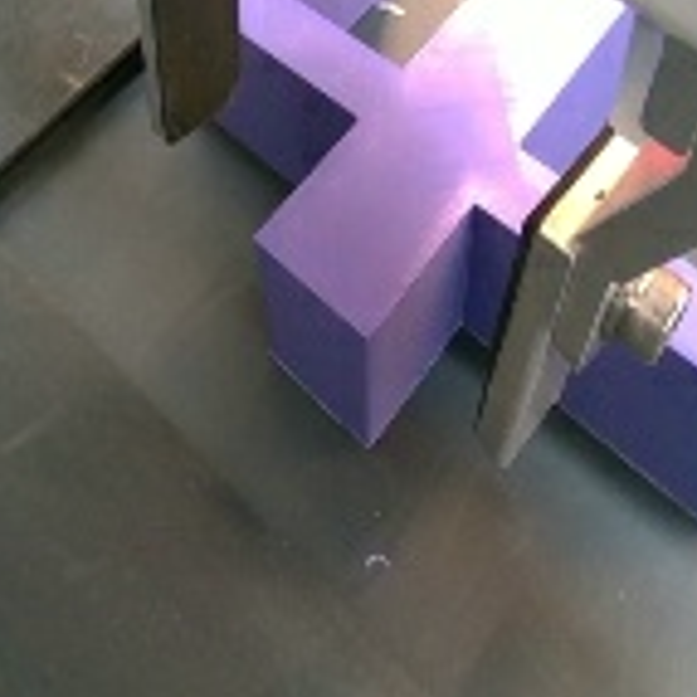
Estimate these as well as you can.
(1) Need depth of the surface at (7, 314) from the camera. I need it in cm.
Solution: 16
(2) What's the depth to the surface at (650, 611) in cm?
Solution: 15
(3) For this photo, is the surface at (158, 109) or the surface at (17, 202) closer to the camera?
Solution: surface at (158, 109)
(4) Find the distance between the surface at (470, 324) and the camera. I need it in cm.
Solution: 18
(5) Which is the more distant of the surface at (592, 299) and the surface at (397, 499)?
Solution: surface at (397, 499)
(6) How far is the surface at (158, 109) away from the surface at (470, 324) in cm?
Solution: 8
